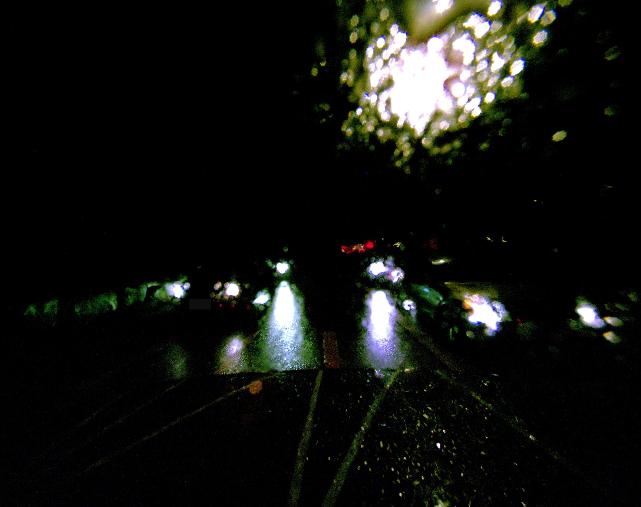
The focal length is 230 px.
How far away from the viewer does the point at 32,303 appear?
4589 mm

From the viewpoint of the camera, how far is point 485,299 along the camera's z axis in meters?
3.69

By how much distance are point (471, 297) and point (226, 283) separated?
5167mm

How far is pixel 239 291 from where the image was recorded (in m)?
5.60

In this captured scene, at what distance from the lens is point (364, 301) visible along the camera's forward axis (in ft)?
25.5

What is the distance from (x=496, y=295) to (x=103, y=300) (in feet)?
29.3

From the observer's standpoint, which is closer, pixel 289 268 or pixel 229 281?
pixel 229 281

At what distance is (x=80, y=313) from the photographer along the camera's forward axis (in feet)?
17.5

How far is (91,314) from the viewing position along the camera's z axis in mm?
5538

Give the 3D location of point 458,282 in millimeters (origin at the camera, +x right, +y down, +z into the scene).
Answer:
(3212, 622, 5306)

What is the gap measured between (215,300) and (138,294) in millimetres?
3598

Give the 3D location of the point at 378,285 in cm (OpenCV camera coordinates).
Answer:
(284, 146, 1118)

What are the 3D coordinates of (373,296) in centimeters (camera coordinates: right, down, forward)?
(194, 155, 850)

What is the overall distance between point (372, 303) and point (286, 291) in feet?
14.1

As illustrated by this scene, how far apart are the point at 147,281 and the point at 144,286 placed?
281 millimetres

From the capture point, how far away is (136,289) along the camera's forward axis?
6.92m

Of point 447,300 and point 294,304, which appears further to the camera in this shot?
point 294,304

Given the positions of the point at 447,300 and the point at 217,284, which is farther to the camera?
the point at 217,284

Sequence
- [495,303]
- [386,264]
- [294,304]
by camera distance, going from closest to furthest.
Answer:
[495,303] < [294,304] < [386,264]

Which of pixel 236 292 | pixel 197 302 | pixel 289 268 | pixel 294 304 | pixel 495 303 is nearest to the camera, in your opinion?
pixel 495 303

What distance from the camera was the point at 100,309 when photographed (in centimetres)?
576

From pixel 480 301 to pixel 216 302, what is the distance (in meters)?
5.27

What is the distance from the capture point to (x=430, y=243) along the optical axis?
1243 inches
